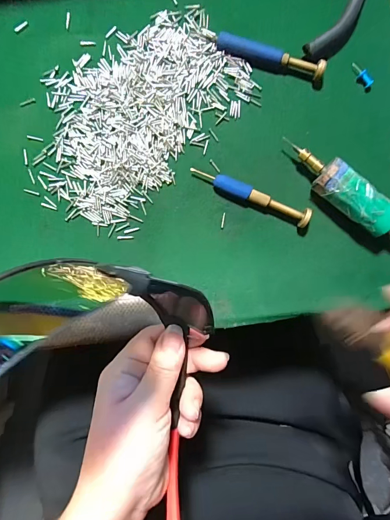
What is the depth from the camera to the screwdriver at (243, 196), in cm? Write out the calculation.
Edge pixels: (190, 172), (310, 219)
True span across the view ~ 10.1 cm
Span in pixels = sqrt((310 - 190)**2 + (219 - 172)**2) = 129 px
Focal length ~ 340 px
Depth = focal length * true span / span in pixels = 340 * 10.1 / 129 = 26.6 cm
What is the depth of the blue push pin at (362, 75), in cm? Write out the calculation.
Edge pixels: (351, 64), (372, 85)
True span across the view ~ 2.4 cm
Span in pixels = sqrt((372 - 351)**2 + (85 - 64)**2) = 30 px
Depth = focal length * true span / span in pixels = 340 * 2.4 / 30 = 27.2 cm
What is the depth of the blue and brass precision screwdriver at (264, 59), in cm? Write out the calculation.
Edge pixels: (215, 41), (324, 71)
True span across the view ~ 8.9 cm
Span in pixels = sqrt((324 - 215)**2 + (71 - 41)**2) = 113 px
Depth = focal length * true span / span in pixels = 340 * 8.9 / 113 = 26.8 cm
